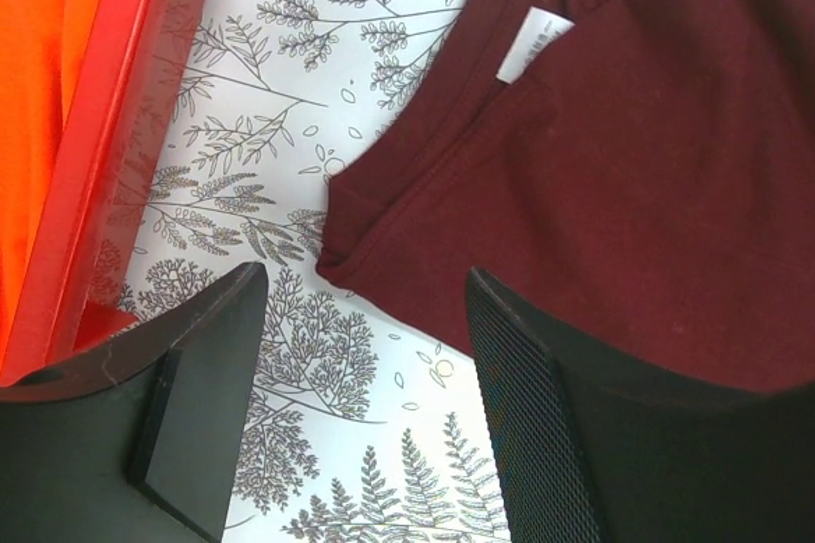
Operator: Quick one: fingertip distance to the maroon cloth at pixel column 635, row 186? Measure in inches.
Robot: The fingertips are 4.8 in from the maroon cloth at pixel column 635, row 186.
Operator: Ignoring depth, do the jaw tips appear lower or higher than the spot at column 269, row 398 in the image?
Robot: In the image, the jaw tips appear higher than the spot at column 269, row 398.
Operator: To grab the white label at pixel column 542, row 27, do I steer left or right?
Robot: From what I can see, right.
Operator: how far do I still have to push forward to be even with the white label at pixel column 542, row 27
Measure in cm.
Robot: Roughly 11.1 cm ahead of the tips.
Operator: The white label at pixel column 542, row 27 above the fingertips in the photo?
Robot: Yes.
